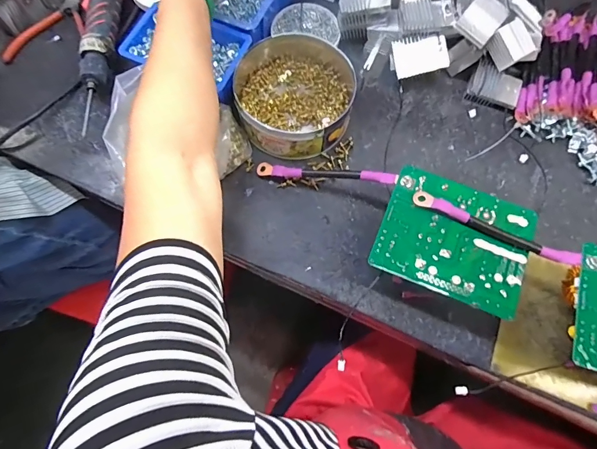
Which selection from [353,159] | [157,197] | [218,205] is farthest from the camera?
[353,159]

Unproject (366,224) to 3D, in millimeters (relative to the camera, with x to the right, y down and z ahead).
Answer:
(83, 0, 464)

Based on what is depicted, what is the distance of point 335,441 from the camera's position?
285mm

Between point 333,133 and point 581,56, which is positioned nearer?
point 333,133

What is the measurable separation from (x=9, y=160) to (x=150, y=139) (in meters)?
0.34

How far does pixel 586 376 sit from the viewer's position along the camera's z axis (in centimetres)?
41.5

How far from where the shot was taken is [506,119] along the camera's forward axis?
509 mm

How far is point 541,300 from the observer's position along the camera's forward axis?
43.9 cm

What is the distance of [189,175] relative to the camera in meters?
0.30

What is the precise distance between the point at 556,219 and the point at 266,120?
38.8 centimetres

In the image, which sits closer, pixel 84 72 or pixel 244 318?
pixel 84 72

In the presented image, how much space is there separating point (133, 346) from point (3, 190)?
1.303 feet

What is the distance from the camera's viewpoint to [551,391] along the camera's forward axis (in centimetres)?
41.0

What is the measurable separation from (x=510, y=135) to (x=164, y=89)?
434 millimetres

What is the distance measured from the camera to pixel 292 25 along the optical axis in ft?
1.80

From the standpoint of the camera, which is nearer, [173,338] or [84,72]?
[173,338]

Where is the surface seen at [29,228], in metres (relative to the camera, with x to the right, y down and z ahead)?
(-0.352, 0.005, 0.492)

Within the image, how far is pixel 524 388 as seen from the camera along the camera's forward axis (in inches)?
16.33

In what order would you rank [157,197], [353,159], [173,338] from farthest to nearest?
[353,159]
[157,197]
[173,338]

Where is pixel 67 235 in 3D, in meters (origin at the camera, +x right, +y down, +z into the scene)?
(-0.327, 0.016, 0.532)

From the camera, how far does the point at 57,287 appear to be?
2.138 feet

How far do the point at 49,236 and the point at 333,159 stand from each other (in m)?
0.40

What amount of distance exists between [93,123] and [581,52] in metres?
0.69
